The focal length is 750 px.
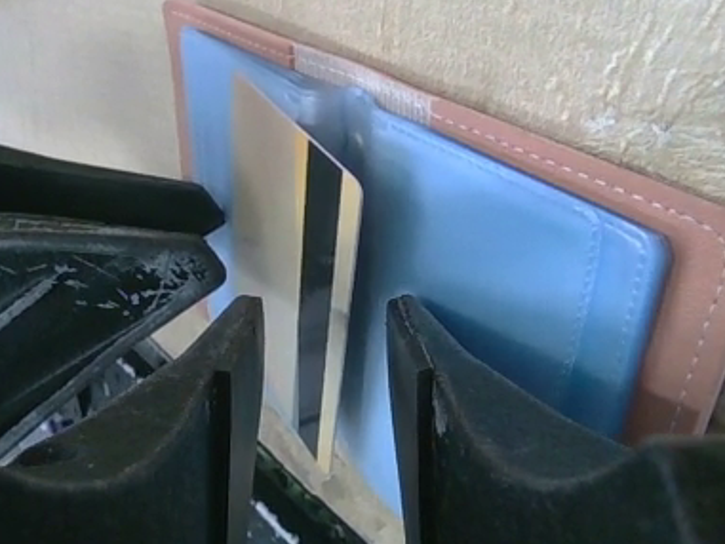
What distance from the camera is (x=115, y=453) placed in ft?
0.24

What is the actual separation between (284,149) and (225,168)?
3.8cm

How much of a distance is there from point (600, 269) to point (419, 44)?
0.05 m

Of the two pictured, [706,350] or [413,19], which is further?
[413,19]

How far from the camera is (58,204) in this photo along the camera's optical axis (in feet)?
0.61

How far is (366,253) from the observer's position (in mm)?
158

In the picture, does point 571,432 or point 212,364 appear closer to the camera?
point 571,432

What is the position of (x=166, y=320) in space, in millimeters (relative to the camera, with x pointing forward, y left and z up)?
(168, 44, -11)

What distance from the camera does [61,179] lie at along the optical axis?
0.600 ft

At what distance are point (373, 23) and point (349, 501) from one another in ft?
0.45

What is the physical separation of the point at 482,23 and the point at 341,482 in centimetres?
14.3

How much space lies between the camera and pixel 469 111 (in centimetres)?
12.7

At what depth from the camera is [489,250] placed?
12.7cm

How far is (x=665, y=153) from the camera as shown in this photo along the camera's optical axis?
103 millimetres

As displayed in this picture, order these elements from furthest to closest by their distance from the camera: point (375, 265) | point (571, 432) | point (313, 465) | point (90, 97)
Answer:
point (90, 97) → point (313, 465) → point (375, 265) → point (571, 432)

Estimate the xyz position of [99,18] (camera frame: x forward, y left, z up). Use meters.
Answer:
(0.251, 0.091, 0.088)

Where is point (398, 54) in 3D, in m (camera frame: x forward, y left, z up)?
(0.139, -0.007, 0.041)

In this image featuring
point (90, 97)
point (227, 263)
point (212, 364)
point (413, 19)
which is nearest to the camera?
point (212, 364)

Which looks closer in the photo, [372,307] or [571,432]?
[571,432]

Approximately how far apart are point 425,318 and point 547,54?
0.155 feet

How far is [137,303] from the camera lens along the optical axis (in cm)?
16.4

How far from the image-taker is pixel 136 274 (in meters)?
0.16

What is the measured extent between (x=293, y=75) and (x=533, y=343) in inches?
3.03
